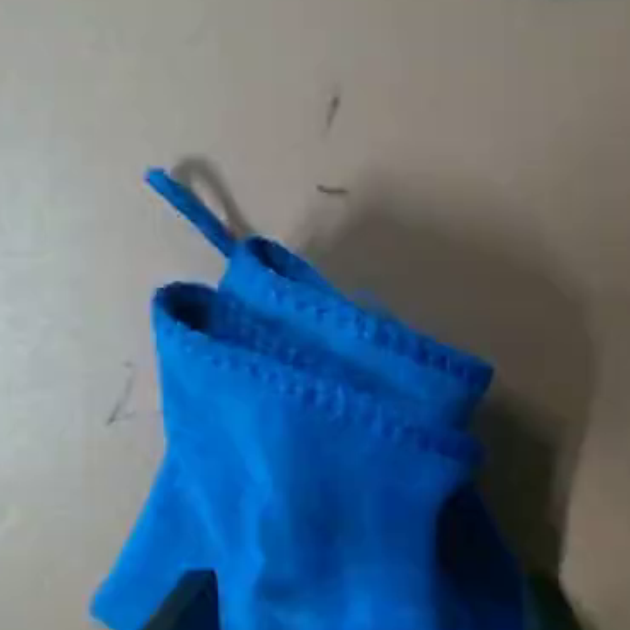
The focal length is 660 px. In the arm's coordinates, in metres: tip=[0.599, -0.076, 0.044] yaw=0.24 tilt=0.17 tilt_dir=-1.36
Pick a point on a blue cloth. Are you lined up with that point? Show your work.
Blue cloth: pixel (309, 511)
Where the gripper would land: (374, 589)
Gap right in the image ≈ -0.012 m
Gap up in the image ≈ 0.027 m
Image right, in the arm's axes = (cos(yaw), sin(yaw)) = (cos(0.24), sin(0.24)) = (0.971, 0.238)
Image up, in the arm's axes = (-sin(yaw), cos(yaw)) = (-0.238, 0.971)
Move = gap right × image right + gap up × image up = -0.012 × (0.971, 0.238) + 0.027 × (-0.238, 0.971) = (-0.018, 0.023) m
Goal = tip + move = (0.599, -0.076) + (-0.018, 0.023) = (0.581, -0.053) m
Distance to move = √((-0.018)² + 0.023²) = 0.029 m
Lined up (within 0.02 m)? 0.029 ≥ 0.02, so no
